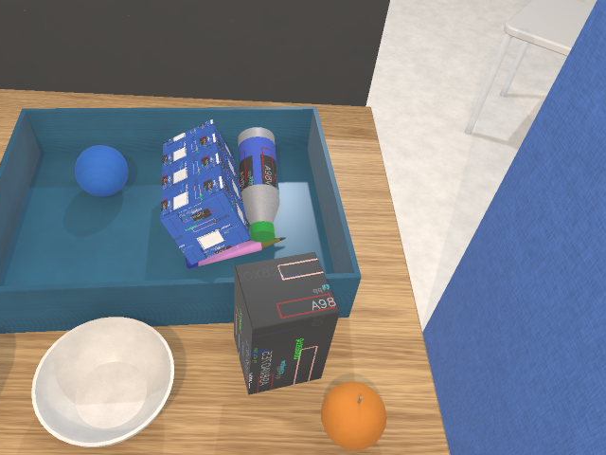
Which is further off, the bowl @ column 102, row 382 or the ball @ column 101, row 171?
ball
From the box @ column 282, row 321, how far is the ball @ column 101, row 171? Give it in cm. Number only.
33.8
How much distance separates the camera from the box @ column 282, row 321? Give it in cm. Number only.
42.6
